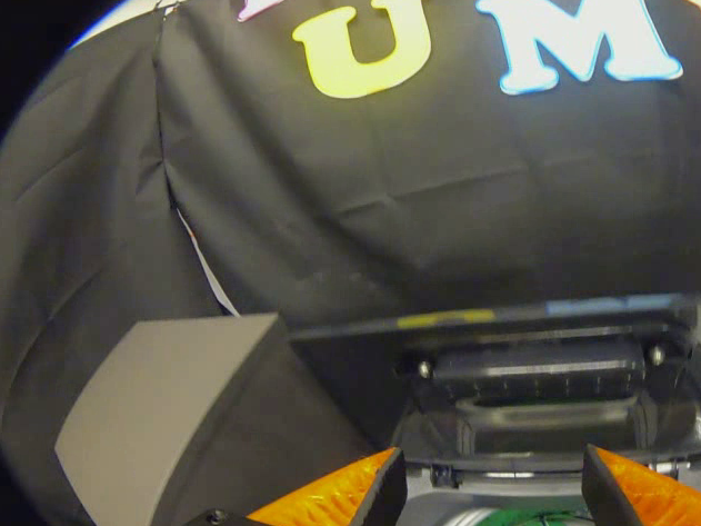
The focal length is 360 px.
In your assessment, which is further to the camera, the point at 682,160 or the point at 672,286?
the point at 672,286

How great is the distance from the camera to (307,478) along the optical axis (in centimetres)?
26.9

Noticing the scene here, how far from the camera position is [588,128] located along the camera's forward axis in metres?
0.519

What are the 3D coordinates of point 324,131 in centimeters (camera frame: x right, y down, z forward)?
(-8.6, -33.7, 77.3)

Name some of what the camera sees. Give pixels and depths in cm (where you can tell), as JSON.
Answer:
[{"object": "lid", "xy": [536, 327], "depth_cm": 17.4}, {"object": "grey box", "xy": [169, 410]}]

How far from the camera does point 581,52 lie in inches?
17.97

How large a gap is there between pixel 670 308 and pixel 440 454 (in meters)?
0.258

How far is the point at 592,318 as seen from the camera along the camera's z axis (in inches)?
6.16

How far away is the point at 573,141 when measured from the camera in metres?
0.545

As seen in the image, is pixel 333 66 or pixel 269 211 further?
pixel 269 211

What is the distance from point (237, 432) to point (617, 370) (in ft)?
0.889

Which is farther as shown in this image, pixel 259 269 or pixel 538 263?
pixel 259 269

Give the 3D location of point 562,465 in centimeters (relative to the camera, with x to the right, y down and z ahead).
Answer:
(16.8, 20.5, 22.2)

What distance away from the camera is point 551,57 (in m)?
0.494

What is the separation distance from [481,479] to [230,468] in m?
0.231

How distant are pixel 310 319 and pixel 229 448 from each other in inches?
30.58

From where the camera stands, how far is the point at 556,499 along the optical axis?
0.707 ft

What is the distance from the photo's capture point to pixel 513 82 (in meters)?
0.559
